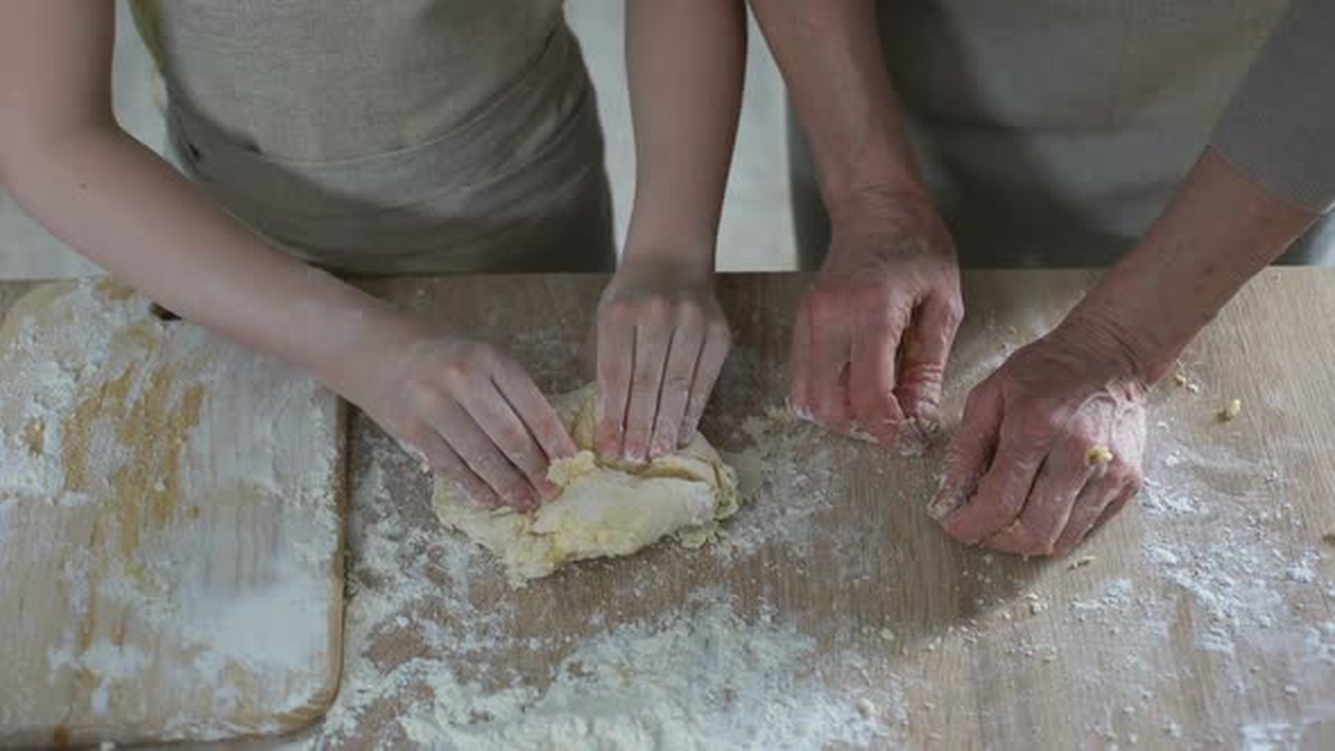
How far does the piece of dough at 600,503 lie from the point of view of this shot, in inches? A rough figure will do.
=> 53 in
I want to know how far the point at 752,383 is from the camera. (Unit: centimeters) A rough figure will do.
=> 144 cm
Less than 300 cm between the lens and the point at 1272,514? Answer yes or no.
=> yes
